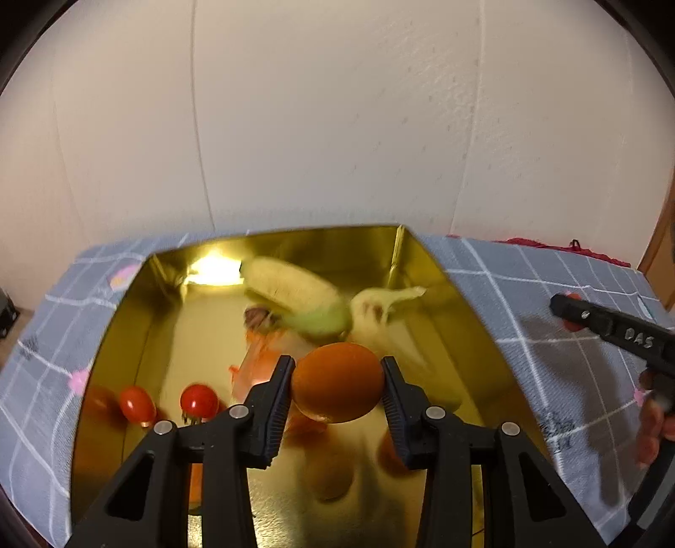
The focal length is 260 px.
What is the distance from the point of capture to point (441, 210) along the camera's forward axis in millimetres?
365

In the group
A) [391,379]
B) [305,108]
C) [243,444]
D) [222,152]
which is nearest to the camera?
[243,444]

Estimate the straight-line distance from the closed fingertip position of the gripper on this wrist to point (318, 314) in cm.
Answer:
4.5

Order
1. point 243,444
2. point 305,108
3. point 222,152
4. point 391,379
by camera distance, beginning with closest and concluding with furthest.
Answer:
point 243,444, point 391,379, point 305,108, point 222,152

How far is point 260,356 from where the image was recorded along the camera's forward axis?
13.7 centimetres

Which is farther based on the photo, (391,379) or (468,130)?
(468,130)

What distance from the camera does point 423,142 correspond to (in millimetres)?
294

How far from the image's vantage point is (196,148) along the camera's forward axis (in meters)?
0.297

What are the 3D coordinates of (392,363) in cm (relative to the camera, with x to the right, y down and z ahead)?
(2.5, 3.0, 10.9)

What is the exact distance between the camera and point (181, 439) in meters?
0.064

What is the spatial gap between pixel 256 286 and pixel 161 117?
32.1cm

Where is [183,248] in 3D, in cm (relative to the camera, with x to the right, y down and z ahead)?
(-15.5, -4.6, 22.7)

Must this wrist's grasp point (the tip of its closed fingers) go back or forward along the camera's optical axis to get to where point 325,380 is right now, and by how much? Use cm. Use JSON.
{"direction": "back", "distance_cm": 3.3}

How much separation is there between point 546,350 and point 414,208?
27.2 centimetres

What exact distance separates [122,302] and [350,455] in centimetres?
21.6

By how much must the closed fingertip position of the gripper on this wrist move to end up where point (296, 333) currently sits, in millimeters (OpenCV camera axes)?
(-23, -12, 19)

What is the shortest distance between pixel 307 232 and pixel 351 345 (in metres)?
0.163

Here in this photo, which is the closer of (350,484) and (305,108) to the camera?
(350,484)

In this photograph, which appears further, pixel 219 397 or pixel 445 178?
pixel 445 178

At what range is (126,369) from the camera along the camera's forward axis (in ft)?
0.508

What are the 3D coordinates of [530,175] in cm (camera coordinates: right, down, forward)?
(31.5, -19.3, 30.0)

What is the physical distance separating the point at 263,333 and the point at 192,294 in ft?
0.509

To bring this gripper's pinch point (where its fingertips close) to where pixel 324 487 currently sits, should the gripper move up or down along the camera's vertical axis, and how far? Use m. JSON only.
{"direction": "down", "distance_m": 0.085}

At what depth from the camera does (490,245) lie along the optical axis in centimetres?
33.6

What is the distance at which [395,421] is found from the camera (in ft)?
0.269

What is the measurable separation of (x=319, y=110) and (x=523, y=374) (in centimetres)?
37.6

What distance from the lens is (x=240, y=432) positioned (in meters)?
0.069
